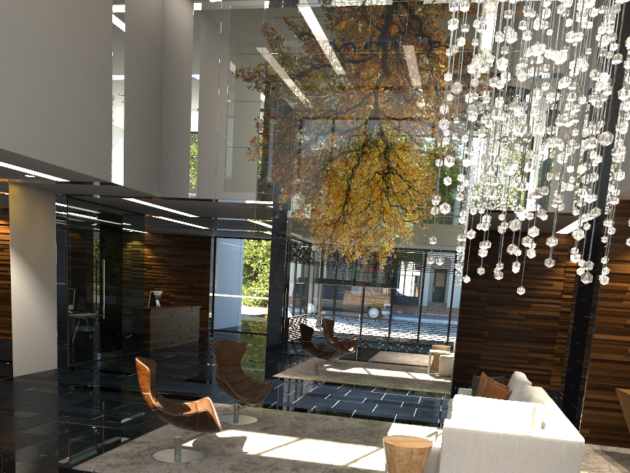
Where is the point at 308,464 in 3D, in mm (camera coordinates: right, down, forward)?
(-63, 2080, 5544)

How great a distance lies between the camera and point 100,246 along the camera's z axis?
11.6 metres

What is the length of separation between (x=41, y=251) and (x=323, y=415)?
17.3 feet

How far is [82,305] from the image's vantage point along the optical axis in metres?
11.0

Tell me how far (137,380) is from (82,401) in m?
1.87

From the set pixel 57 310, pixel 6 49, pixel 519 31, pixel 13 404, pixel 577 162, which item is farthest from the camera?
pixel 57 310

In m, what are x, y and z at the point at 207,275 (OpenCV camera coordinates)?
(-3.21, 1.15, 19.12)

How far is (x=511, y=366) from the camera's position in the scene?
1140cm

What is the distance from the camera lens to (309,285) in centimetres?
938

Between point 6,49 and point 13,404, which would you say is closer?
point 6,49

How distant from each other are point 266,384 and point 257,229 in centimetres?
229

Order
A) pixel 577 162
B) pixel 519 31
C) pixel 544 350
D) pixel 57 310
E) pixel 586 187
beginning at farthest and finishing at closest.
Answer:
pixel 544 350, pixel 57 310, pixel 577 162, pixel 519 31, pixel 586 187

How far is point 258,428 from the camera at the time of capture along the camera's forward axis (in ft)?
22.5

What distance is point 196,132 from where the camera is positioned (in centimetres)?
995

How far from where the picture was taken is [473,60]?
2714mm

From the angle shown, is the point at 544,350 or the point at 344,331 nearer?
the point at 344,331

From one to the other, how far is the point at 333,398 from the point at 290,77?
4340 millimetres

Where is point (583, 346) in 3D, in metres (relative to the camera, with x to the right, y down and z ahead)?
(3.30, 1.32, 7.63)

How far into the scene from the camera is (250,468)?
5.30 m

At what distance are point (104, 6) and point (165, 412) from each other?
18.1 ft

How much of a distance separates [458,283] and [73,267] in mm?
6369

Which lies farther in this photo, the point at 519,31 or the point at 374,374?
the point at 374,374

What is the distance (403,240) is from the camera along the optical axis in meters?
8.21
